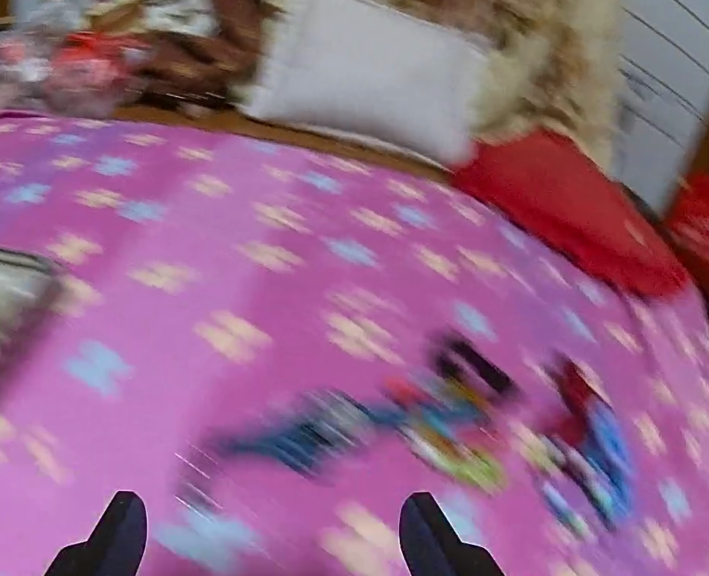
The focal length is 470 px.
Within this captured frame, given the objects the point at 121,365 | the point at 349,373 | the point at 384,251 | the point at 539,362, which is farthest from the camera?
the point at 384,251

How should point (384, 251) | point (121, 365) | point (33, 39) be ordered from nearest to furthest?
point (121, 365) → point (384, 251) → point (33, 39)

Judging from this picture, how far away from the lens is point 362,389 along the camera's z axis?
0.31m

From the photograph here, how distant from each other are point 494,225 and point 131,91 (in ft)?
2.16

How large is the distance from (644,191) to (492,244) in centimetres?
91.5

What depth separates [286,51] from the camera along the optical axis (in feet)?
2.68

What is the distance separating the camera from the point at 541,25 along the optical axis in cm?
81.1

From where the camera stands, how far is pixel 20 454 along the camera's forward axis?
196 millimetres

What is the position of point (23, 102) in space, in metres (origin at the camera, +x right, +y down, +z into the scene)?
(-0.542, -0.361, 0.624)

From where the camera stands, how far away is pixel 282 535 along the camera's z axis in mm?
213

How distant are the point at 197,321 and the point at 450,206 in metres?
0.40

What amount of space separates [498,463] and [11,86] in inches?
37.42

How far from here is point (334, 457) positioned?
261 mm

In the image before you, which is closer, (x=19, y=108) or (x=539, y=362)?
(x=539, y=362)

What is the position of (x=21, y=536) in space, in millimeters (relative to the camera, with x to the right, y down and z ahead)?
(-162, 117, 162)

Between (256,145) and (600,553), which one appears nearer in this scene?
(600,553)

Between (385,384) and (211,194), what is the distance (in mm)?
280

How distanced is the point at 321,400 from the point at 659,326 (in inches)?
20.95

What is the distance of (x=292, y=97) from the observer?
79.5 cm

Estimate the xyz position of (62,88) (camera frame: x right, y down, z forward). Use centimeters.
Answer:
(-48.0, -38.3, 65.7)

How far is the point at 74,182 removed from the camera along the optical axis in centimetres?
43.7

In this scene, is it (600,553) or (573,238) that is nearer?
(600,553)

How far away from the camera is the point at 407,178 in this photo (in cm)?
64.5
